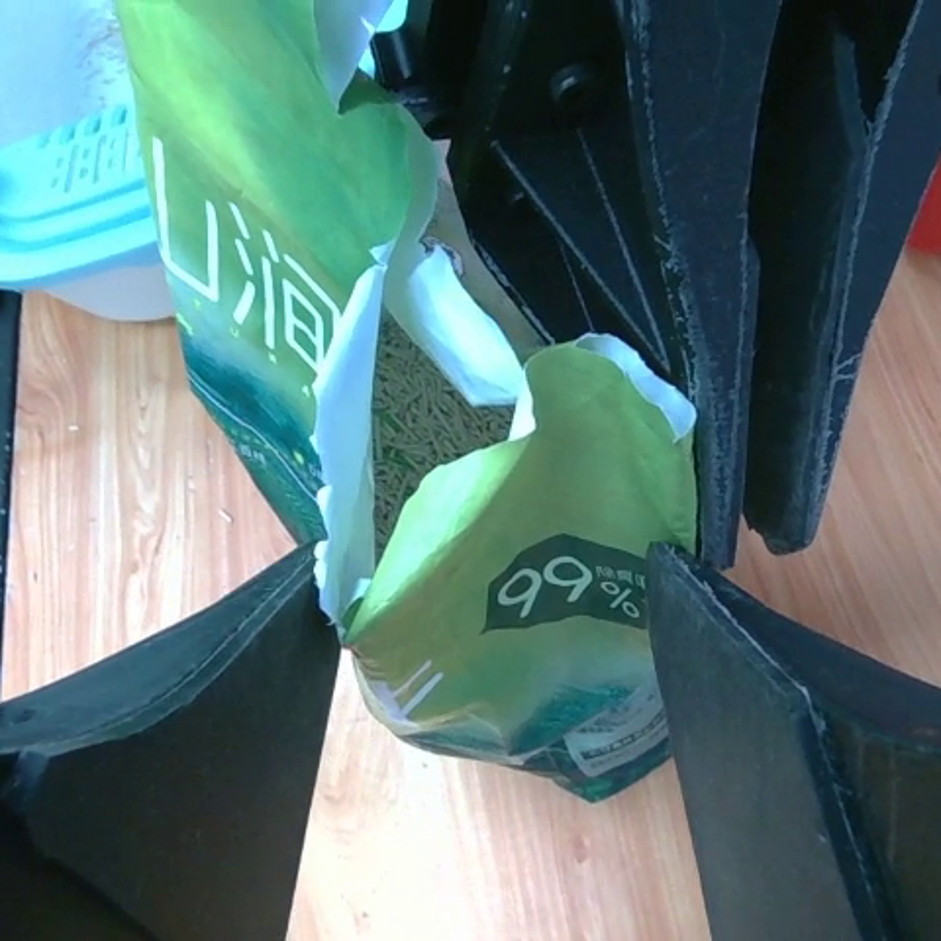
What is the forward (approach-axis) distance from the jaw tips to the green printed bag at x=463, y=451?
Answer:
Around 0.6 cm to go.
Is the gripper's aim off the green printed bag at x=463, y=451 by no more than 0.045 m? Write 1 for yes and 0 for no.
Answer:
1
